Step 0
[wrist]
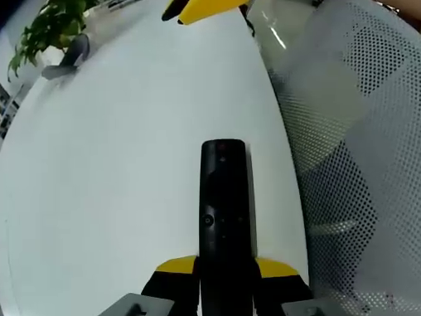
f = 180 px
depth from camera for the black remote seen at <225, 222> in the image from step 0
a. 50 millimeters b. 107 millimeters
b
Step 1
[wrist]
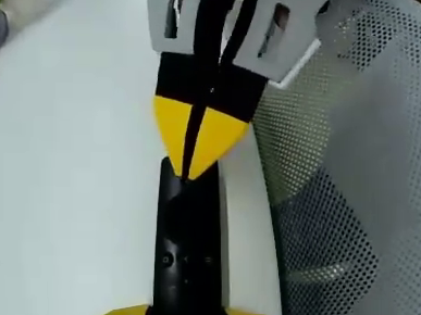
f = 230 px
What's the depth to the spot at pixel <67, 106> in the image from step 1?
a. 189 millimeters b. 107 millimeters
a
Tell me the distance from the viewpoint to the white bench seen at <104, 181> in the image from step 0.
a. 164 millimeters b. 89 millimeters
a
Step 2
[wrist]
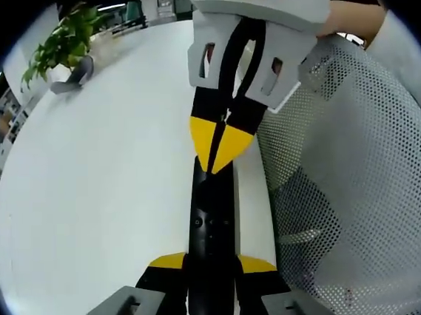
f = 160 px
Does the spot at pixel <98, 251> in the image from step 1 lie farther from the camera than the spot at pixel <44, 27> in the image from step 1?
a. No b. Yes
a
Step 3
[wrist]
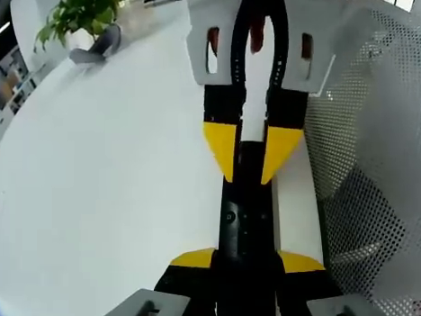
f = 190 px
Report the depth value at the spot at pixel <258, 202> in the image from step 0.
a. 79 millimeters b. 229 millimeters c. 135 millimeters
c
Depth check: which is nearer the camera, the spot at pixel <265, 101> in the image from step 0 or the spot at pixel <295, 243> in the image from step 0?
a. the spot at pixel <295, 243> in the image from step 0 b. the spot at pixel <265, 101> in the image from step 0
a
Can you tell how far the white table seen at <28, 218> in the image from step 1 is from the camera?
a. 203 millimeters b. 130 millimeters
b
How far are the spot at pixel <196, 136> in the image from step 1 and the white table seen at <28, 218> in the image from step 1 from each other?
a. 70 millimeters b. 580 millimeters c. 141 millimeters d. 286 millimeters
c
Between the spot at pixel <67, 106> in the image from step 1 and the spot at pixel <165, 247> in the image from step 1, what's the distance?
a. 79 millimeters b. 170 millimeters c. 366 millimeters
b
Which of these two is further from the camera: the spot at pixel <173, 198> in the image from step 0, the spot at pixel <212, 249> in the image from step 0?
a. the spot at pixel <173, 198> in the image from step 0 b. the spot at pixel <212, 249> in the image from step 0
a
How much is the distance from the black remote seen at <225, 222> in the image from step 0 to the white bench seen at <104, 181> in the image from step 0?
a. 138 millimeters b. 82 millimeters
a
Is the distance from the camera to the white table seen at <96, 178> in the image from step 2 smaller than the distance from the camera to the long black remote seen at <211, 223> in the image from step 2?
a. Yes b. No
b
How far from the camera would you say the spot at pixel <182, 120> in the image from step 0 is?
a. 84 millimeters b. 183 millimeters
b
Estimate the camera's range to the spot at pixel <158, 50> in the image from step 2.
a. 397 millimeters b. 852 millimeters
a
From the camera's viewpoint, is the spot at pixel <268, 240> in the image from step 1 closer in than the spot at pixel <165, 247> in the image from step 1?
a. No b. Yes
a
